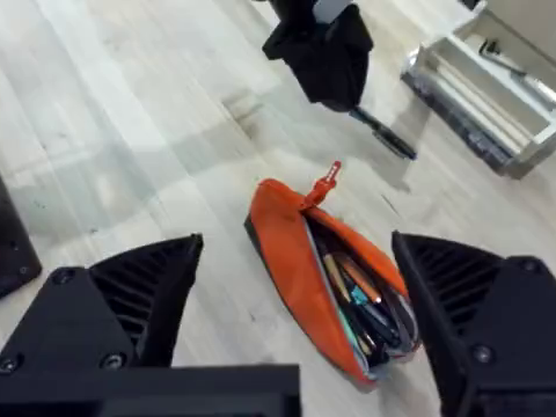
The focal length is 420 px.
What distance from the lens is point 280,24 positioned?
0.394 m

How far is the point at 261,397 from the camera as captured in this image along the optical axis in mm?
92

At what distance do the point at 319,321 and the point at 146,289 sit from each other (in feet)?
0.927

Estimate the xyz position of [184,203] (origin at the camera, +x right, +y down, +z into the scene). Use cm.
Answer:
(-11.4, -0.6, 52.4)

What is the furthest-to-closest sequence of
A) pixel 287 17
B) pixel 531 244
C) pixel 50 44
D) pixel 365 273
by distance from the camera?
pixel 50 44, pixel 531 244, pixel 365 273, pixel 287 17

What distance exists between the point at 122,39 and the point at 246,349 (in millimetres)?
487

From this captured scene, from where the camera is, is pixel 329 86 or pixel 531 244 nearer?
pixel 329 86

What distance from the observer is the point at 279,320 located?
18.16 inches

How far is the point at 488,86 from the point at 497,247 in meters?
0.194

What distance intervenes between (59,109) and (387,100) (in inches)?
17.71

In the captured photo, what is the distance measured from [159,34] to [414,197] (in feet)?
1.459

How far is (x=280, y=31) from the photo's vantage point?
0.392m

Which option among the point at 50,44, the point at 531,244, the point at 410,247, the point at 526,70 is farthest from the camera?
the point at 50,44

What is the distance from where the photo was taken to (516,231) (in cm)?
49.1

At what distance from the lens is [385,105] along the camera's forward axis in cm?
57.1

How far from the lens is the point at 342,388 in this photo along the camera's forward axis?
16.94 inches

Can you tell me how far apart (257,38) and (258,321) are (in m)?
0.413

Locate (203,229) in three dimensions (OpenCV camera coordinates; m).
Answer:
(-0.088, 0.025, 0.508)

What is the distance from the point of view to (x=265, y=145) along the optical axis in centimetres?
55.3

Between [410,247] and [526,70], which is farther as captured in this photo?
[526,70]

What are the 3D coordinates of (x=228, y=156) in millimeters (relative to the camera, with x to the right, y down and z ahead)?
(-63, -67, 547)

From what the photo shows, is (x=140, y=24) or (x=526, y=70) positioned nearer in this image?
(x=526, y=70)

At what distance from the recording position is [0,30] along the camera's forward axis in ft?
2.152
